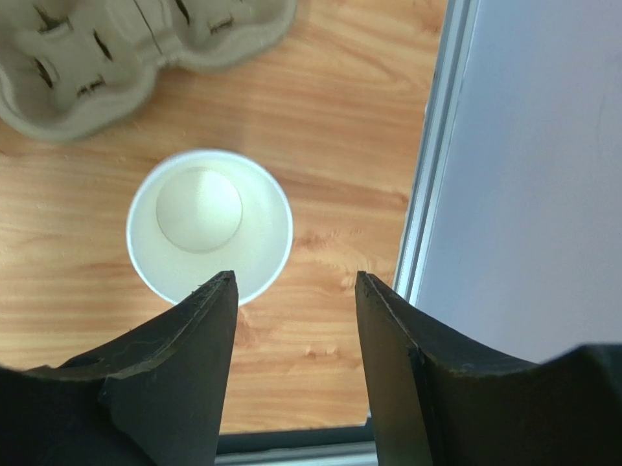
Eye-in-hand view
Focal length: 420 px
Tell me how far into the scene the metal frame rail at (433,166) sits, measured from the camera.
Around 46.3 cm.

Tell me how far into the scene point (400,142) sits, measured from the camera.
Around 41.3 cm.

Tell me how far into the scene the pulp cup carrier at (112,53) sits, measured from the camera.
Around 29.2 cm.

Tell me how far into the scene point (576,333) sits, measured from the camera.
Around 32.5 cm.

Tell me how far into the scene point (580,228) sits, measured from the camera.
Around 33.0 cm.

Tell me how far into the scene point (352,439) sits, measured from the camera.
Around 48.0 cm.

